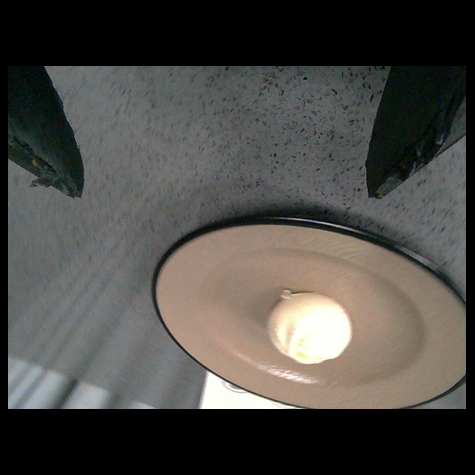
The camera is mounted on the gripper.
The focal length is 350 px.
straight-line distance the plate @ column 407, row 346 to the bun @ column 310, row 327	7.5 cm
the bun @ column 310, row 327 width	5.6 cm
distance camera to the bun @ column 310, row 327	22.4 cm
